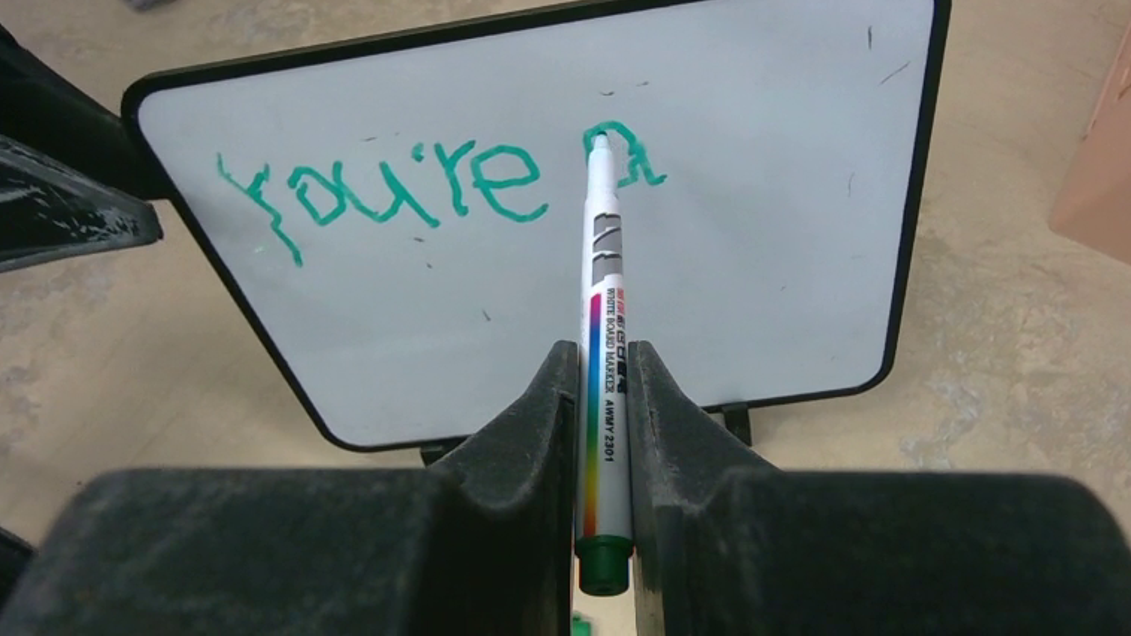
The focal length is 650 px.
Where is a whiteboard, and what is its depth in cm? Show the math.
Position in the image: (373, 164)
Endpoints: (222, 278), (923, 163)
Span in pixels = √((923 - 222)² + (278 - 163)²) = 710 px
Actual span ≈ 29.8 cm
Depth = focal length · actual span / span in pixels = 650 · 29.8 / 710 = 27.3 cm
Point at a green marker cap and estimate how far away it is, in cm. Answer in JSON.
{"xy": [602, 553], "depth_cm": 10.3}
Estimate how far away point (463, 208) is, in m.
0.26
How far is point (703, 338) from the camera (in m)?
0.30
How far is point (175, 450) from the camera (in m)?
0.38
